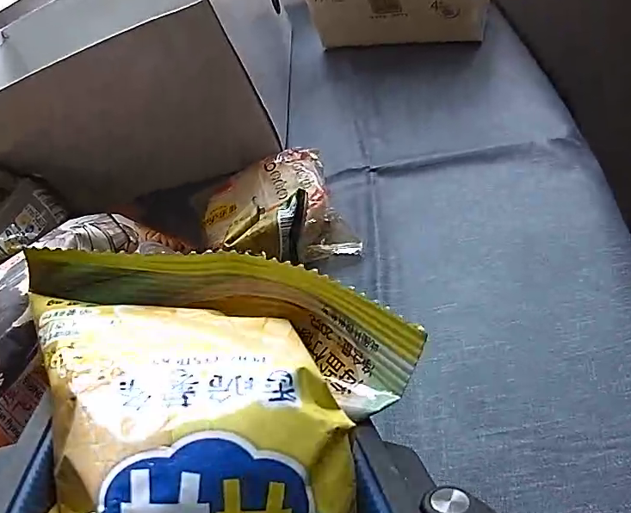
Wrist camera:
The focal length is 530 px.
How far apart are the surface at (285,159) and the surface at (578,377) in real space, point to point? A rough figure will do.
20 centimetres

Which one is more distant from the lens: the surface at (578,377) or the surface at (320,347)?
the surface at (578,377)

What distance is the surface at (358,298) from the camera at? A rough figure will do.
12 centimetres

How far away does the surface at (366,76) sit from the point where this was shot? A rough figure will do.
38 centimetres

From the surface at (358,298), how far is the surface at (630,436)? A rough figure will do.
14 centimetres

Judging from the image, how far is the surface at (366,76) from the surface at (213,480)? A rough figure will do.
35 centimetres

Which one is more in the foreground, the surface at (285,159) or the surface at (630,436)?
the surface at (630,436)

